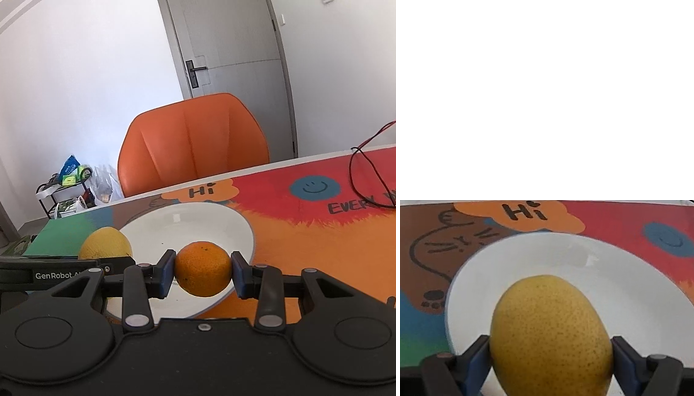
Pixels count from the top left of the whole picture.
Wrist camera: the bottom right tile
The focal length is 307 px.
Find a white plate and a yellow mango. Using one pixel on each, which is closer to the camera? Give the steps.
White plate: at (639, 275), depth ~ 28.1 cm
Yellow mango: at (552, 348), depth ~ 11.6 cm
Depths: 11.6 < 28.1
Closer: yellow mango
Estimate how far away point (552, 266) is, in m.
0.28
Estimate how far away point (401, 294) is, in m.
0.24
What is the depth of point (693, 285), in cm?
35.4
